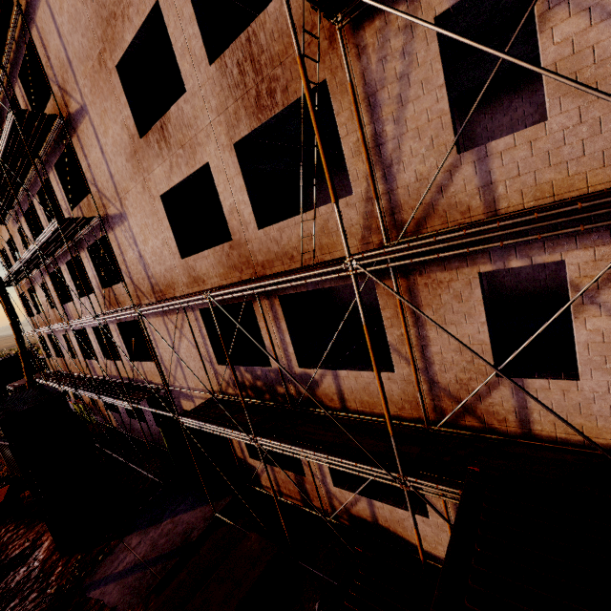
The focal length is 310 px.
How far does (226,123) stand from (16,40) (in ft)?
44.0

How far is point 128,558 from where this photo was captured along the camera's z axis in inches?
420

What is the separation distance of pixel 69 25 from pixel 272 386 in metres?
14.0

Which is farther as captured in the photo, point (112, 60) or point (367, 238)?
point (112, 60)

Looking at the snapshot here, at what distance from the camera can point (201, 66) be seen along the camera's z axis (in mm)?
7547

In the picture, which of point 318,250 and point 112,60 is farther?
point 112,60

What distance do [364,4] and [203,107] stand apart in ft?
15.0

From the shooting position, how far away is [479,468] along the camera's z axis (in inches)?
166

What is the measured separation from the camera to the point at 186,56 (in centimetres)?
774

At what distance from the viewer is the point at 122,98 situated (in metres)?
9.84

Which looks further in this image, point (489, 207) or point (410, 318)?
point (410, 318)

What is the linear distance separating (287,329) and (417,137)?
5.44m

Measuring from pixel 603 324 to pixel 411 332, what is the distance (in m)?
2.90

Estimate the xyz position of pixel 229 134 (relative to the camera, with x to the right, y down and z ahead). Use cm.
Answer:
(-191, -431, 768)

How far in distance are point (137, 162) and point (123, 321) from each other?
8.23 m

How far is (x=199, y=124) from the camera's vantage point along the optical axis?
8195 mm

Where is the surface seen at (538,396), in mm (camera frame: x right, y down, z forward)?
(4092, 1598, 5355)

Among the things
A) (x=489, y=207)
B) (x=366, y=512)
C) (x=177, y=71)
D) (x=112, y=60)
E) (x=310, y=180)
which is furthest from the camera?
(x=310, y=180)

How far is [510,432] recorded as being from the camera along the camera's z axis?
5.83m

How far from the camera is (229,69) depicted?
7.09 m

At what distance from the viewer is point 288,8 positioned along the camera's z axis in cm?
415

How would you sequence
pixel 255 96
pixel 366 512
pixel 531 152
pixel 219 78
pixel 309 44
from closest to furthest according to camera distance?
pixel 531 152
pixel 309 44
pixel 255 96
pixel 219 78
pixel 366 512

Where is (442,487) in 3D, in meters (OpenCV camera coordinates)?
(2.25, 2.99, 5.02)
